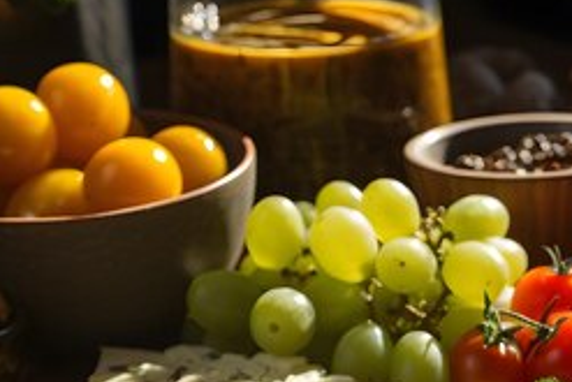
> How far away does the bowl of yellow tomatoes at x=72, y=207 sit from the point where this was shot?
About 91.4 cm.
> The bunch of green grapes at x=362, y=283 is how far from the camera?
About 92.0 cm.
